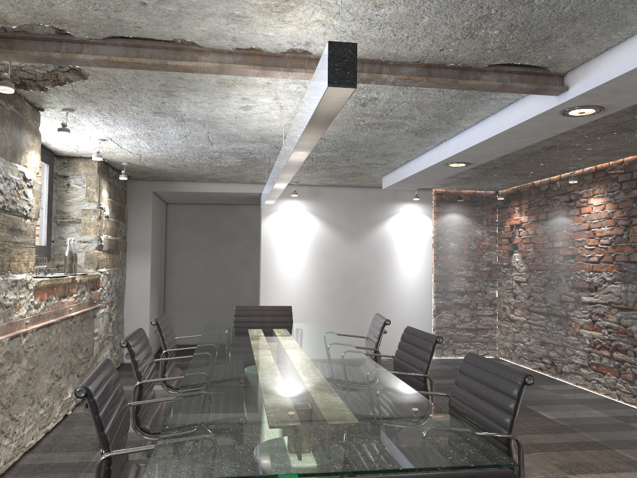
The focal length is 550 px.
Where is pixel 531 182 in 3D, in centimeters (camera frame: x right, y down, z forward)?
(182, -49, 472)

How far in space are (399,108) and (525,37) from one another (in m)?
1.14

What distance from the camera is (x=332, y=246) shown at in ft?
22.4

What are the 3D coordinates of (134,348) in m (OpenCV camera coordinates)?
(-0.86, 0.51, 2.58)

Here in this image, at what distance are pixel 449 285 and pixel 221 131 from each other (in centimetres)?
355

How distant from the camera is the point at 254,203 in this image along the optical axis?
8.02 metres

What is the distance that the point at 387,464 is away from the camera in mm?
1354

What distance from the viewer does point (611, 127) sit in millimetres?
3734

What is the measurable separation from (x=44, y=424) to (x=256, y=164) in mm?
2878

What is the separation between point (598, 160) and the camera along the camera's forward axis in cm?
385

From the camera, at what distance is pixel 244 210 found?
26.4 feet

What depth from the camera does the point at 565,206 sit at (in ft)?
13.9

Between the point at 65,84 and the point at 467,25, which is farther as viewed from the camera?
the point at 65,84

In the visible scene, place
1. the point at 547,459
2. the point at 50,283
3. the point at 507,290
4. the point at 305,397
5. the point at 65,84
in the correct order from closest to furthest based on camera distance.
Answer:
the point at 305,397, the point at 65,84, the point at 547,459, the point at 50,283, the point at 507,290

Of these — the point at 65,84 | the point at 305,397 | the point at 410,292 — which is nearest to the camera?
the point at 305,397

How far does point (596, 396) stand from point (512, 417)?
244 centimetres

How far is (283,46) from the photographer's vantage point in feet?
8.00

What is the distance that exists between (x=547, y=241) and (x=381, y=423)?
10.7 ft

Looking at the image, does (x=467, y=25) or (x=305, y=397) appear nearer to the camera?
(x=305, y=397)

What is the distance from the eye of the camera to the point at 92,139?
435 centimetres

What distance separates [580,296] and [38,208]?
12.4 ft

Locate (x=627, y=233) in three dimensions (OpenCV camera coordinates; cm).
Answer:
(199, -4, 355)

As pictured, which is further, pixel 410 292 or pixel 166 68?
pixel 410 292
